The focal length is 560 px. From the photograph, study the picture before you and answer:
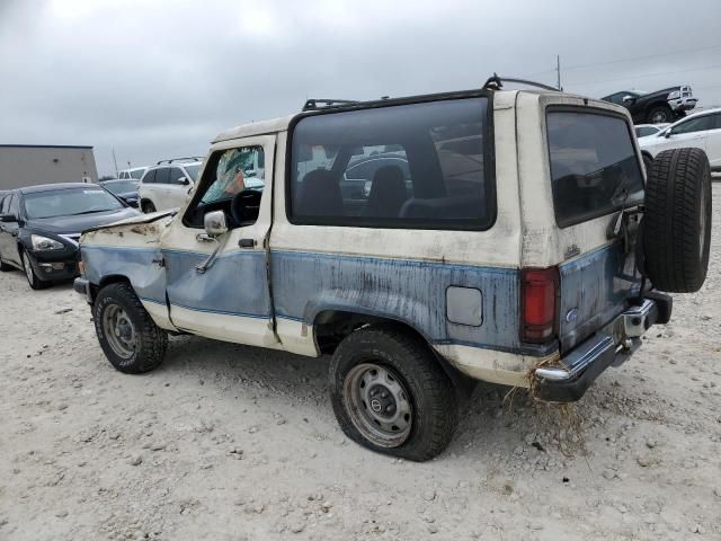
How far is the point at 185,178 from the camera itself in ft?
42.4

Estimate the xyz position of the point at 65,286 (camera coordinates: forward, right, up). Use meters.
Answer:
(8.55, -4.53, -0.25)

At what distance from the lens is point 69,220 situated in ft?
28.6

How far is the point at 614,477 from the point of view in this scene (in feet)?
9.48

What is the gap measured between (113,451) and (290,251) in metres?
1.70

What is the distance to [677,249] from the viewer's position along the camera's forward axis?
285 centimetres

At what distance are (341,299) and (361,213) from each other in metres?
0.48

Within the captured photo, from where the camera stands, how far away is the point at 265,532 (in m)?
2.68

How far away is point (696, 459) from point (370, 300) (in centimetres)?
195

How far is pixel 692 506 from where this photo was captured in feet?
8.61

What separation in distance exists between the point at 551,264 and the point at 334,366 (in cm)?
143

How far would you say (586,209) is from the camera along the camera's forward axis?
2.81 m

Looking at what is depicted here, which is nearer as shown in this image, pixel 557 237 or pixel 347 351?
pixel 557 237

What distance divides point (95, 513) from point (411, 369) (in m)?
1.81

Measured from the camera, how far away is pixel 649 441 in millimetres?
3156

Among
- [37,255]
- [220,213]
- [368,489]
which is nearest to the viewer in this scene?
[368,489]

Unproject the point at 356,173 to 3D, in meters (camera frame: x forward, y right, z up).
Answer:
(3.11, -0.02, 0.54)

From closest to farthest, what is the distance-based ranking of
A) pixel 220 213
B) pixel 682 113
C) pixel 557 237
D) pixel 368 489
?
pixel 557 237, pixel 368 489, pixel 220 213, pixel 682 113

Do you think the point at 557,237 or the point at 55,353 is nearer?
the point at 557,237

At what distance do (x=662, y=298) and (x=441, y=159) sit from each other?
5.60 ft

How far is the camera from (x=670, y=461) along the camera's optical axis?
2969mm

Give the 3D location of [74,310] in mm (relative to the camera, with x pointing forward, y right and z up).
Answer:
(7043, -3617, -506)

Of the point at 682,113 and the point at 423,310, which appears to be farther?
the point at 682,113
